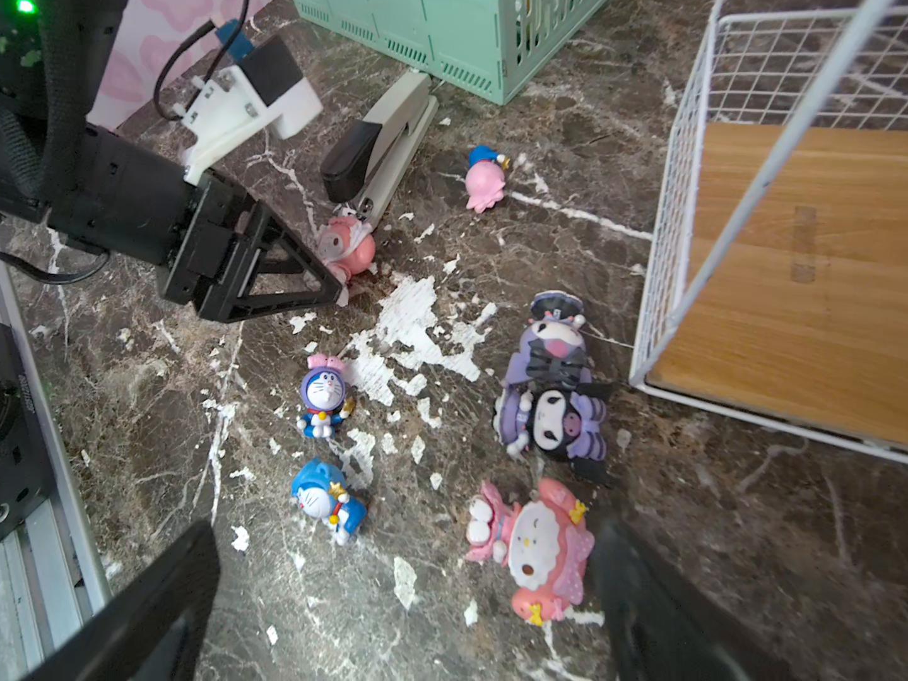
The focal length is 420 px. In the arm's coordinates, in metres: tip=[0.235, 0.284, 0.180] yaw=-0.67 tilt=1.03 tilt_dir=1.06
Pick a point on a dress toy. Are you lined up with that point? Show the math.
Dress toy: pixel (530, 547)
Going straight down, the gripper lands at: (476, 565)
Error right in the picture: about 0.028 m
Error up in the picture: about 0.007 m
Picture right, in the arm's axes = (cos(yaw), sin(yaw)) = (cos(-0.67), sin(-0.67)) = (0.784, -0.621)
Picture up, in the arm's axes = (-sin(yaw), cos(yaw)) = (0.621, 0.784)
Move = error right * picture right + error up * picture up = 0.028 * (0.784, -0.621) + 0.007 * (0.621, 0.784) = (0.026, -0.012) m
Goal = tip + move = (0.235, 0.284) + (0.026, -0.012) = (0.261, 0.272) m
Length of the move = sqrt(0.026^2 + (-0.012)^2) = 0.029 m
Lined up (within 0.02 m)? 0.029 >= 0.02, so no
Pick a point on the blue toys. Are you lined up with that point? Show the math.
Blue toys: pixel (324, 392)
Going straight down, the gripper lands at: (476, 565)
Error right in the picture: about -0.090 m
Error up in the picture: about 0.089 m
Picture right, in the arm's axes = (cos(yaw), sin(yaw)) = (cos(-0.67), sin(-0.67)) = (0.784, -0.621)
Picture up, in the arm's axes = (-sin(yaw), cos(yaw)) = (0.621, 0.784)
Move = error right * picture right + error up * picture up = -0.090 * (0.784, -0.621) + 0.089 * (0.621, 0.784) = (-0.015, 0.126) m
Goal = tip + move = (0.235, 0.284) + (-0.015, 0.126) = (0.220, 0.410) m
Length of the move = sqrt((-0.015)^2 + 0.126^2) = 0.127 m
Lined up (within 0.02 m)? 0.127 >= 0.02, so no
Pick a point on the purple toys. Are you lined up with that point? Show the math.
Purple toys: pixel (549, 383)
Going straight down, the gripper lands at: (476, 565)
Error right in the picture: about 0.049 m
Error up in the picture: about 0.085 m
Picture right, in the arm's axes = (cos(yaw), sin(yaw)) = (cos(-0.67), sin(-0.67)) = (0.784, -0.621)
Picture up, in the arm's axes = (-sin(yaw), cos(yaw)) = (0.621, 0.784)
Move = error right * picture right + error up * picture up = 0.049 * (0.784, -0.621) + 0.085 * (0.621, 0.784) = (0.091, 0.036) m
Goal = tip + move = (0.235, 0.284) + (0.091, 0.036) = (0.326, 0.320) m
Length of the move = sqrt(0.091^2 + 0.036^2) = 0.098 m
Lined up (within 0.02 m)? 0.098 >= 0.02, so no
